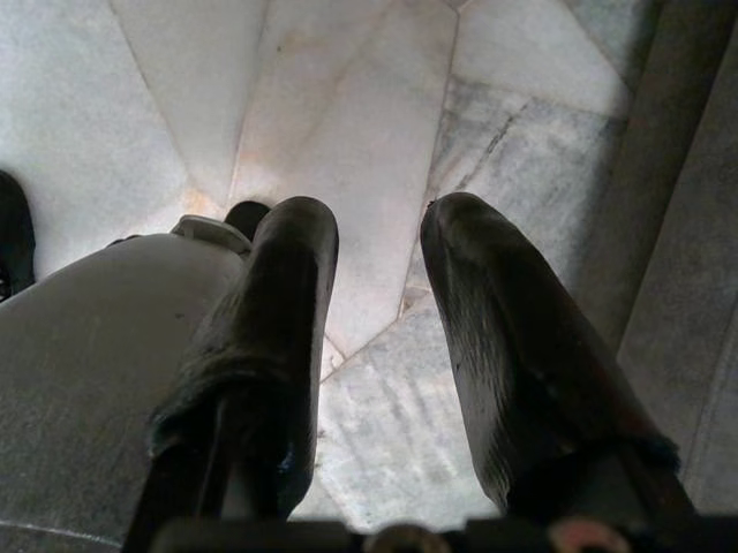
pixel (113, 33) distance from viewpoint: 55.3 centimeters
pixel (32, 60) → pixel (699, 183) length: 73.3 centimeters
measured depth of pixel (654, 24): 62.3 centimeters
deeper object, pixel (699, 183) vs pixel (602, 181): pixel (602, 181)
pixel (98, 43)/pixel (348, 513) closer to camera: pixel (98, 43)
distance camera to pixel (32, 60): 54.8 centimeters
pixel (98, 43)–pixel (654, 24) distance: 70.7 centimeters
